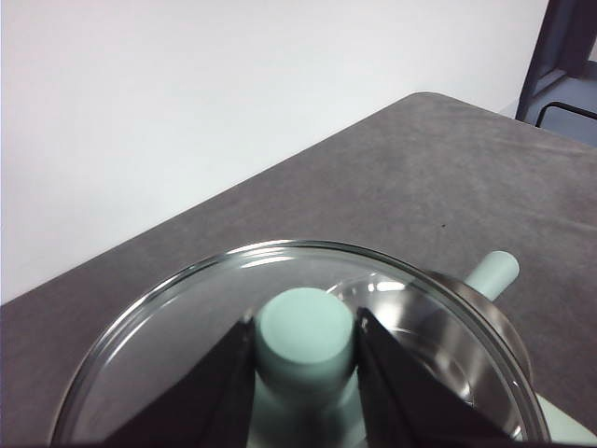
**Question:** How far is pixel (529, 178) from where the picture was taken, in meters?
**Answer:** Somewhere near 0.682 m.

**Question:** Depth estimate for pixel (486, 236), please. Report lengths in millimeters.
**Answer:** Roughly 584 mm.

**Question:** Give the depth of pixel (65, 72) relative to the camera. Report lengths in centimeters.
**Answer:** Maybe 43.5 cm.

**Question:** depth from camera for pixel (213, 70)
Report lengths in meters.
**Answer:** Somewhere near 0.551 m.

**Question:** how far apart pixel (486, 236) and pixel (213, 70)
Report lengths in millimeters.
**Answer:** My estimate is 428 mm.

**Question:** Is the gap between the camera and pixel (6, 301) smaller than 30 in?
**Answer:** Yes.

